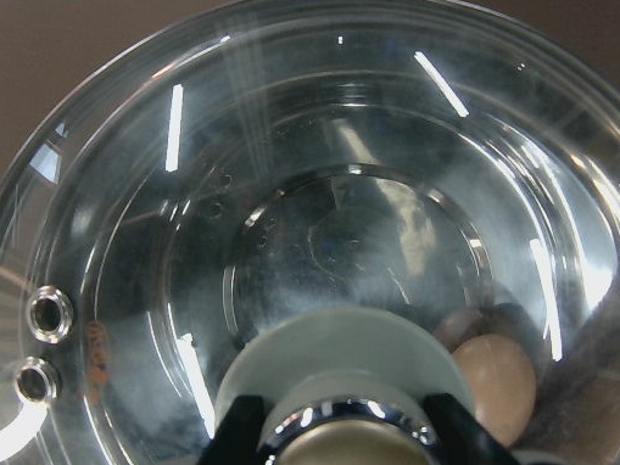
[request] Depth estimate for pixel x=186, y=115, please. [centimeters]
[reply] Approx. 20.2 cm.
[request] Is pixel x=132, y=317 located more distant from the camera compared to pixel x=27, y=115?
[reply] No.
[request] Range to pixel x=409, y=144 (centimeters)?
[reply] Approx. 22.2 cm.
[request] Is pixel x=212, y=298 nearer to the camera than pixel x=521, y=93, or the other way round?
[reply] Pixel x=521, y=93.
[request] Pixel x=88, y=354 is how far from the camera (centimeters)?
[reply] Approx. 21.2 cm.
